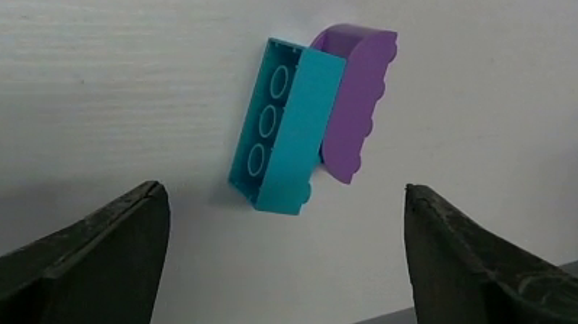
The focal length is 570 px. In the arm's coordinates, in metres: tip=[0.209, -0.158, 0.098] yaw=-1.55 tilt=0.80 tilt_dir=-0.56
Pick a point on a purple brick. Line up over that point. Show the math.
Purple brick: at (355, 100)
Going straight down, the gripper lands at: (182, 128)
Offset right in the picture ≈ 0.059 m
Offset up in the picture ≈ 0.011 m
Picture right, in the arm's axes = (cos(yaw), sin(yaw)) = (cos(-1.55), sin(-1.55)) = (0.021, -1.000)
Picture up, in the arm's axes = (-sin(yaw), cos(yaw)) = (1.000, 0.021)
Move = offset right * picture right + offset up * picture up = 0.059 * (0.021, -1.000) + 0.011 * (1.000, 0.021) = (0.012, -0.059) m
Target = tip + move = (0.209, -0.158) + (0.012, -0.059) = (0.221, -0.217) m
Distance to move = sqrt(0.012^2 + (-0.059)^2) = 0.060 m
Lined up already (within 0.02 m)? 0.060 >= 0.02, so no
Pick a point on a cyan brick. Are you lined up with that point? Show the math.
Cyan brick: at (283, 126)
Going straight down, the gripper lands at: (182, 128)
Offset right in the picture ≈ 0.028 m
Offset up in the picture ≈ 0.004 m
Picture right, in the arm's axes = (cos(yaw), sin(yaw)) = (cos(-1.55), sin(-1.55)) = (0.021, -1.000)
Picture up, in the arm's axes = (-sin(yaw), cos(yaw)) = (1.000, 0.021)
Move = offset right * picture right + offset up * picture up = 0.028 * (0.021, -1.000) + 0.004 * (1.000, 0.021) = (0.005, -0.028) m
Target = tip + move = (0.209, -0.158) + (0.005, -0.028) = (0.214, -0.186) m
Distance to move = sqrt(0.005^2 + (-0.028)^2) = 0.028 m
Lined up (within 0.02 m)? 0.028 >= 0.02, so no
